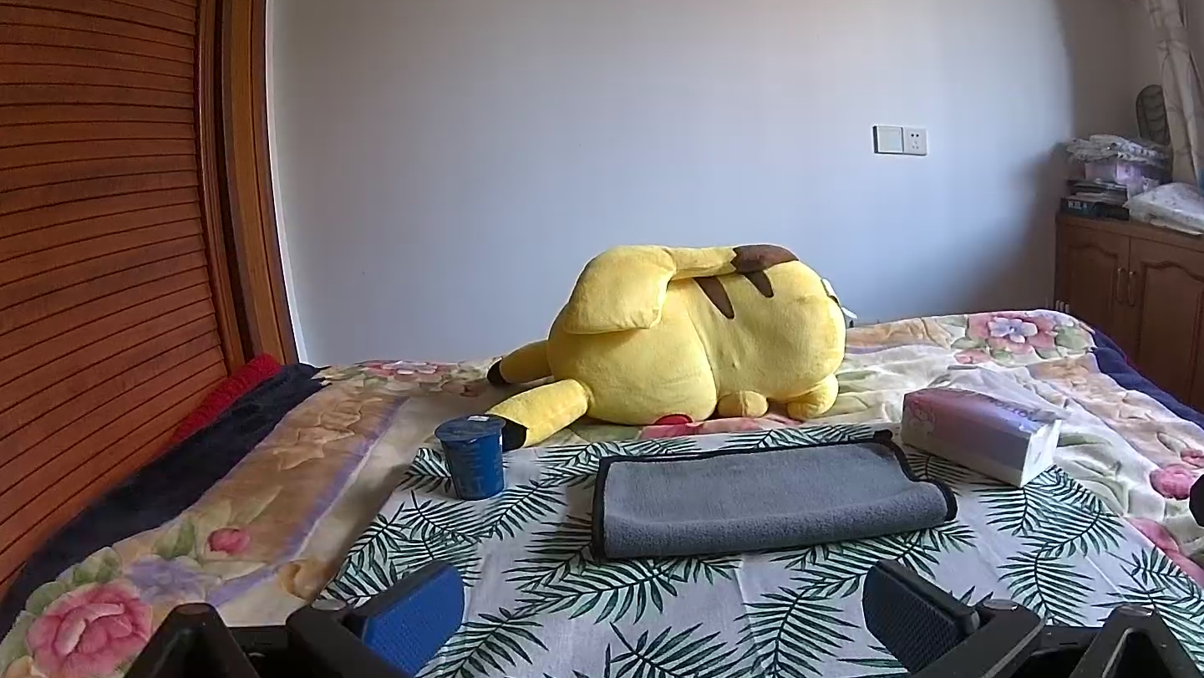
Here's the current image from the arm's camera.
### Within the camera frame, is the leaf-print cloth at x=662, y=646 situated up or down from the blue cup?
Down

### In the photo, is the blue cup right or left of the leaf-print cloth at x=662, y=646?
Left

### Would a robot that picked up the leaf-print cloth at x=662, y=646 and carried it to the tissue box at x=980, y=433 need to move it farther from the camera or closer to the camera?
Farther

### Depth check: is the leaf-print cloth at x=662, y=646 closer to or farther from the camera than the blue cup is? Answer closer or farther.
Closer

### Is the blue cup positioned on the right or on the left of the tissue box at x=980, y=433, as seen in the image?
Left

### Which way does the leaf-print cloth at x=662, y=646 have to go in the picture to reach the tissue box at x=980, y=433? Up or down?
Up

